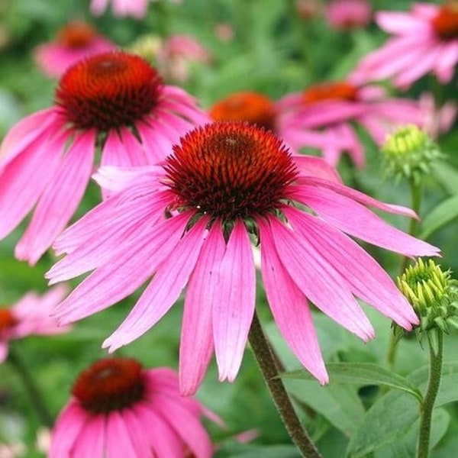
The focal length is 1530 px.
real length of the flower head @ (x=217, y=247)? In inches, please.
I'd guess 3.9 inches.
real length of the drooping pink petal @ (x=200, y=314)? In inches, please.
I'd guess 1.7 inches.
What gripper opening do I need for the flower center disc florets @ (x=230, y=171)? In inches, please.
1.4 inches
Depth of the flower center disc florets @ (x=230, y=171) from the viewer? In inches, please.
About 16.5 inches.
Find the depth of the flower head @ (x=217, y=247). In inches, please.
15.8 inches.
